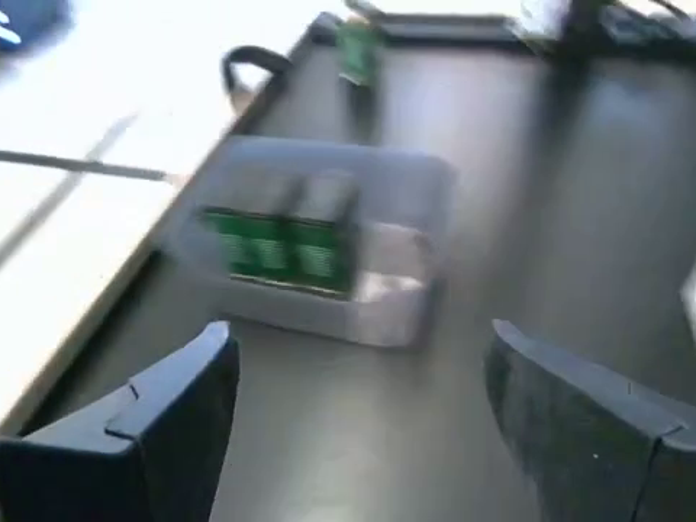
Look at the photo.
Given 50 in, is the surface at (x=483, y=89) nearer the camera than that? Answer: Yes
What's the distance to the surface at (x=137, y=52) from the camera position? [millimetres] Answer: Approx. 2735 mm
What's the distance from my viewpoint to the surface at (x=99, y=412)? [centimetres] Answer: Approx. 6.2 cm
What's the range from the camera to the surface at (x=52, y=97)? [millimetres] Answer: Approx. 2478 mm
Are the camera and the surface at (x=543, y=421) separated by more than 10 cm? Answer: No
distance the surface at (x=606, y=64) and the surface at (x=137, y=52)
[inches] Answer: Approx. 112.0 in
